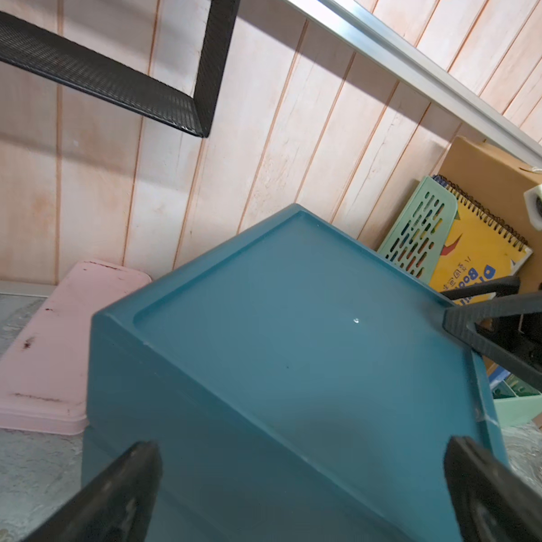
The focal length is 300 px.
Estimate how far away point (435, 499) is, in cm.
11.4
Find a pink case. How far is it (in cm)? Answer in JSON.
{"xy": [31, 396], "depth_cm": 25.4}
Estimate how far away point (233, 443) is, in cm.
10.0
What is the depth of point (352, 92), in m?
0.391
